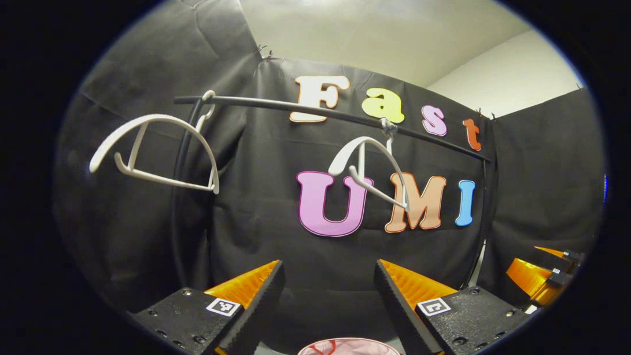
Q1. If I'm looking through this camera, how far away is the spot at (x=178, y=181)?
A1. 22.1 centimetres

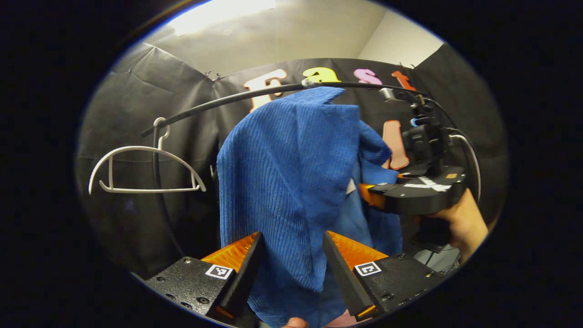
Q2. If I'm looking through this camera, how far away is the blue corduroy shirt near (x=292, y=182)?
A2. 13.3 centimetres

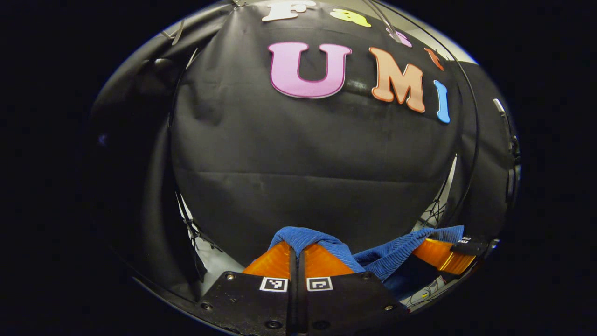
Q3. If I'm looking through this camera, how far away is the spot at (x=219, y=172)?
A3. 42.5 centimetres

